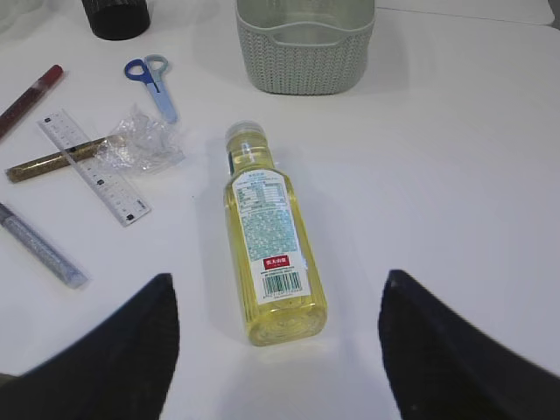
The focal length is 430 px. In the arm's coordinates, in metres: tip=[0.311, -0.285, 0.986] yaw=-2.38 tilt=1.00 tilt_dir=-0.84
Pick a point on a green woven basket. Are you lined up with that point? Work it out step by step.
Green woven basket: at (306, 45)
Going straight down, the gripper lands at: (260, 398)
Offset right in the image ~ 0.045 m
Offset up in the image ~ 0.324 m
Image right, in the arm's axes = (cos(yaw), sin(yaw)) = (cos(-2.38), sin(-2.38)) = (-0.724, -0.690)
Image up, in the arm's axes = (-sin(yaw), cos(yaw)) = (0.690, -0.724)
Move = offset right * image right + offset up * image up = 0.045 * (-0.724, -0.690) + 0.324 * (0.690, -0.724) = (0.191, -0.266) m
New position = tip + move = (0.311, -0.285) + (0.191, -0.266) = (0.502, -0.551) m
Length of the move = sqrt(0.191**2 + (-0.266)**2) = 0.327 m
Lined up (within 0.02 m)? 0.327 >= 0.02, so no
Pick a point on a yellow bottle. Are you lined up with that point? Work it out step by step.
Yellow bottle: at (267, 237)
Going straight down, the gripper lands at: (260, 398)
Offset right in the image ~ 0.003 m
Offset up in the image ~ 0.099 m
Image right, in the arm's axes = (cos(yaw), sin(yaw)) = (cos(-2.38), sin(-2.38)) = (-0.724, -0.690)
Image up, in the arm's axes = (-sin(yaw), cos(yaw)) = (0.690, -0.724)
Move = offset right * image right + offset up * image up = 0.003 * (-0.724, -0.690) + 0.099 * (0.690, -0.724) = (0.066, -0.074) m
New position = tip + move = (0.311, -0.285) + (0.066, -0.074) = (0.377, -0.359) m
Length of the move = sqrt(0.066**2 + (-0.074)**2) = 0.099 m
Lined up (within 0.02 m)? 0.099 >= 0.02, so no
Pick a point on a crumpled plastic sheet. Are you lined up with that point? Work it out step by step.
Crumpled plastic sheet: at (141, 141)
Going straight down, the gripper lands at: (260, 398)
Offset right in the image ~ -0.125 m
Offset up in the image ~ 0.247 m
Image right, in the arm's axes = (cos(yaw), sin(yaw)) = (cos(-2.38), sin(-2.38)) = (-0.724, -0.690)
Image up, in the arm's axes = (-sin(yaw), cos(yaw)) = (0.690, -0.724)
Move = offset right * image right + offset up * image up = -0.125 * (-0.724, -0.690) + 0.247 * (0.690, -0.724) = (0.261, -0.093) m
New position = tip + move = (0.311, -0.285) + (0.261, -0.093) = (0.572, -0.378) m
Length of the move = sqrt(0.261**2 + (-0.093)**2) = 0.277 m
Lined up (within 0.02 m)? 0.277 >= 0.02, so no
